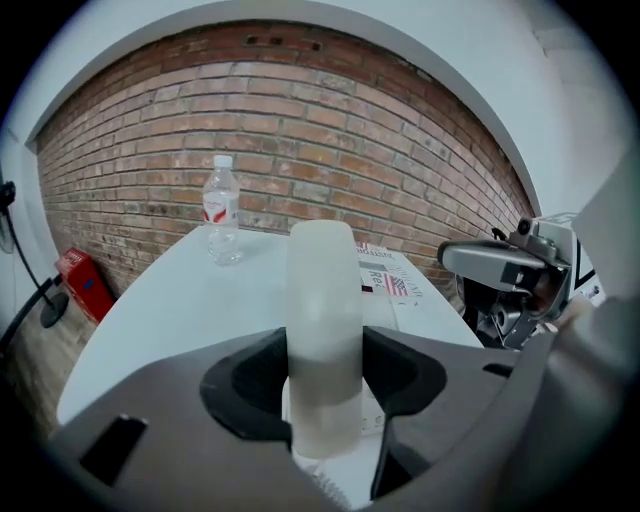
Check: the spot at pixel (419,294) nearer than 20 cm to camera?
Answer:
no
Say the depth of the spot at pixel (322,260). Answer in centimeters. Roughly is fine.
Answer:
about 9 cm
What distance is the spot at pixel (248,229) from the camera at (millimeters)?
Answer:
about 484 mm
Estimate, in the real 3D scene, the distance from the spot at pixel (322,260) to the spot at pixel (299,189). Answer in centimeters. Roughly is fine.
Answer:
about 42 cm
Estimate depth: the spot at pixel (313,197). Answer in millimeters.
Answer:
about 463 mm
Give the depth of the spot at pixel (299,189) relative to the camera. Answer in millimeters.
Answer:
about 444 mm
